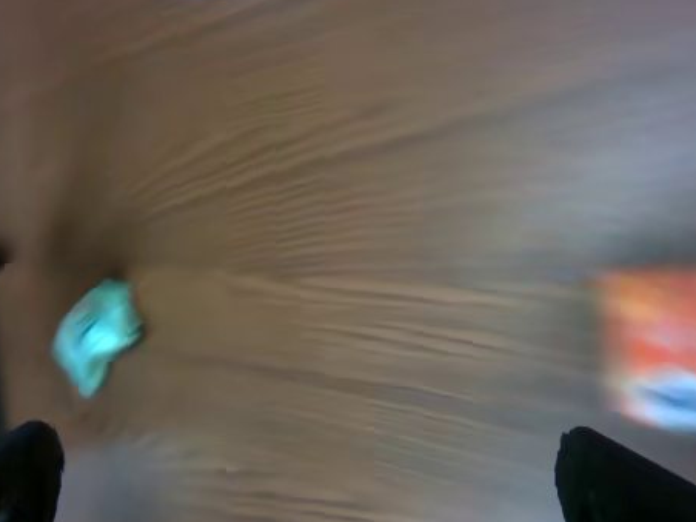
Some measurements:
The along-axis distance from the fingertips to the orange box at 672,347 works out to 0.13 m.
In the left-right direction, the orange box at 672,347 is displaced from the claw by 0.17 m to the right.
